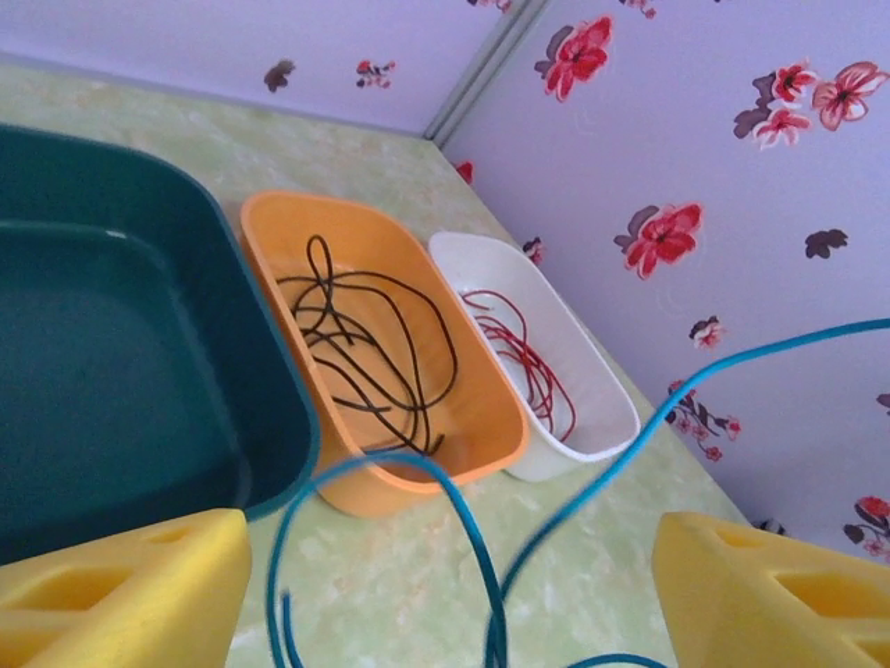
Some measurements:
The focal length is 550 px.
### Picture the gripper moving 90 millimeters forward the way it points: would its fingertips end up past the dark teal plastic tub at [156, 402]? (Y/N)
N.

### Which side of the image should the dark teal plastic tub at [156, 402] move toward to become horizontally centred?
right

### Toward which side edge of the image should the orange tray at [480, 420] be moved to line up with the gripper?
left

